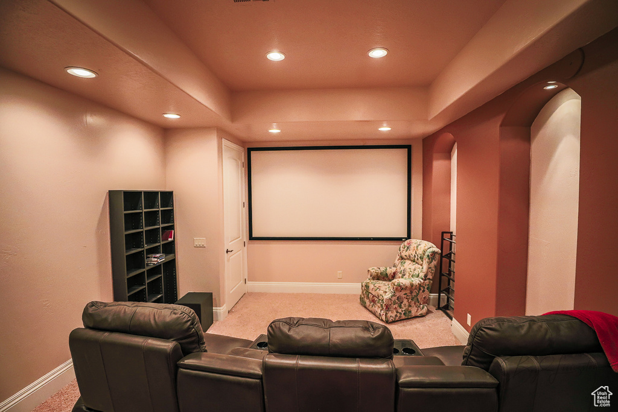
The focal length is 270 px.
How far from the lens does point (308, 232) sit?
449 centimetres

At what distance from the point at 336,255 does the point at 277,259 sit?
99cm

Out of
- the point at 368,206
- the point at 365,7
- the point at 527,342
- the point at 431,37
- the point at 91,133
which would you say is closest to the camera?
the point at 527,342

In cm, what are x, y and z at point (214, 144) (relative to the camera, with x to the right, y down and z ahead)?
(-118, -77, 341)

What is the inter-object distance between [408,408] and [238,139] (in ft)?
12.7

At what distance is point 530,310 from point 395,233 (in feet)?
6.94

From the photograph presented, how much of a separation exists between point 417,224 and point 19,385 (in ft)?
14.9

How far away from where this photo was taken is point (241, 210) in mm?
4363

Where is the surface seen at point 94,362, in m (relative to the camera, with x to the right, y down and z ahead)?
(-1.11, 0.81, 1.40)

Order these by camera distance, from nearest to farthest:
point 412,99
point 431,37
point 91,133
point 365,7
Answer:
1. point 365,7
2. point 431,37
3. point 91,133
4. point 412,99

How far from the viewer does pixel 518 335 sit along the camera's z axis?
3.87 feet

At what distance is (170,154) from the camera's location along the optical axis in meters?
3.52

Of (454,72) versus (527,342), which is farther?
(454,72)

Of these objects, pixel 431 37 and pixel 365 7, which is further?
pixel 431 37

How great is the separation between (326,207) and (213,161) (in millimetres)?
1887

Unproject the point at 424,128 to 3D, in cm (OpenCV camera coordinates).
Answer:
(151, -101, 356)

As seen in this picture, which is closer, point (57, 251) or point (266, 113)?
point (57, 251)

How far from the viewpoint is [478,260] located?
107 inches

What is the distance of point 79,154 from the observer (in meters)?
2.36

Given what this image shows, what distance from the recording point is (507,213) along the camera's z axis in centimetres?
239

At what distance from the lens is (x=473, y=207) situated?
277 cm

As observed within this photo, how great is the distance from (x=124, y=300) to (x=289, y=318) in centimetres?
226

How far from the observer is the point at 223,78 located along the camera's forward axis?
2.84 meters
